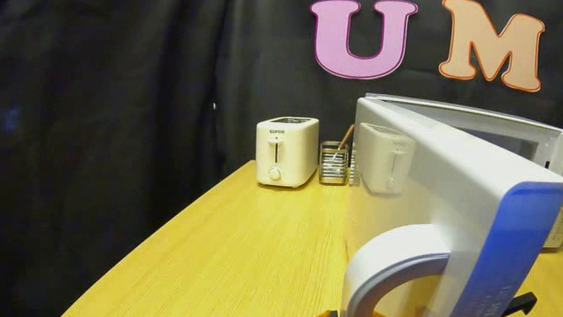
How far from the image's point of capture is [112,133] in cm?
55.3

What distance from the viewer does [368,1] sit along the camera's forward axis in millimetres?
695

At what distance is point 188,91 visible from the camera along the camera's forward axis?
29.87 inches

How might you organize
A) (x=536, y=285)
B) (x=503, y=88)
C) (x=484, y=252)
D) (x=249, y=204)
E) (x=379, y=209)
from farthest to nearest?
(x=503, y=88) → (x=249, y=204) → (x=536, y=285) → (x=379, y=209) → (x=484, y=252)

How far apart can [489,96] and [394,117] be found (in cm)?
73.0

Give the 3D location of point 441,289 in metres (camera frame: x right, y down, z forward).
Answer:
(0.059, 0.057, 0.084)

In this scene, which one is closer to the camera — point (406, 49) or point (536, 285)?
point (536, 285)

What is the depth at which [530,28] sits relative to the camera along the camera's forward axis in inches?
20.83

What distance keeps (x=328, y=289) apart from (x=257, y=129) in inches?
16.81

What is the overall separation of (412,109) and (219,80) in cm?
65.7

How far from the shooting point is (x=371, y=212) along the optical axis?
0.22 meters

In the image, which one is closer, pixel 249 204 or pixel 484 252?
pixel 484 252

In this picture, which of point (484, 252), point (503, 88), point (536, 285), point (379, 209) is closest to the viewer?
point (484, 252)

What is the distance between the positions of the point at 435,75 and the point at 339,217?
1.814 feet

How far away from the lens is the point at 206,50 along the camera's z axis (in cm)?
78.0

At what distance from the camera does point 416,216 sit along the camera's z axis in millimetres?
119

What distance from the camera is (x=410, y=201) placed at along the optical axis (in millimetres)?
129

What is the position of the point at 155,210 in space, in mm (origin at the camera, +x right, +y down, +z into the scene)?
(-341, 139, 688)

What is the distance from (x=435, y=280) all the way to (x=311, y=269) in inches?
10.75

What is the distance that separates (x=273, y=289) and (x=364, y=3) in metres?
0.84

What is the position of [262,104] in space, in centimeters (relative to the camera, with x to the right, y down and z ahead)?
(-6.4, -19.1, 86.5)

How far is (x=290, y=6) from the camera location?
0.78 metres
